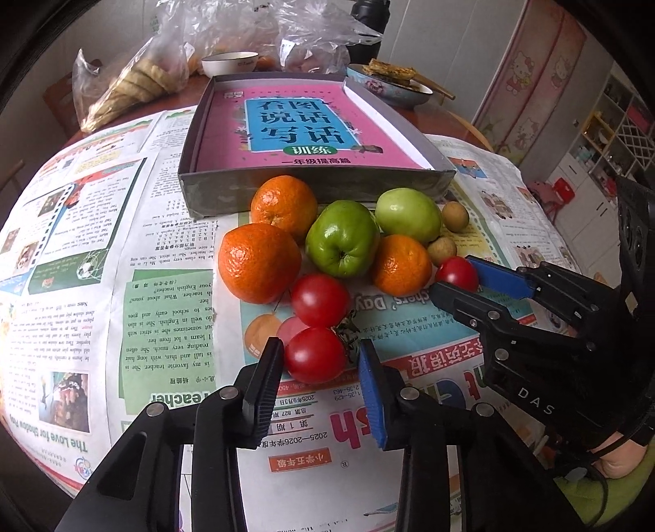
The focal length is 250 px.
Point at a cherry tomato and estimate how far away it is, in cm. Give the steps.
Location: (315, 355)
Edges: (284, 355), (346, 355)
Apparent size = 346 - 284 = 62 px
Real size: about 2.7 cm
Depth = focal length * real size / apparent size = 250 * 2.7 / 62 = 10.9 cm
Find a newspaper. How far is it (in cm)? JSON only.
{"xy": [119, 314], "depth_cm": 11.7}
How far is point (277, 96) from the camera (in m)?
0.30
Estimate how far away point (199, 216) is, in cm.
16.2
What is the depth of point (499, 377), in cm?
8.4
